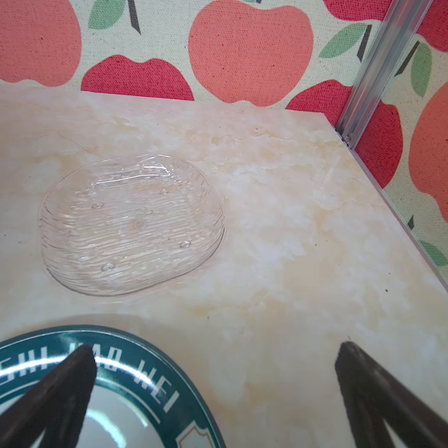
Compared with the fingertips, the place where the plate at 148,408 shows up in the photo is lower.
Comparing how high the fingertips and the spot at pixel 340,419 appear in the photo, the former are higher.
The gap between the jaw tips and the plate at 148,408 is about 0.074 m.
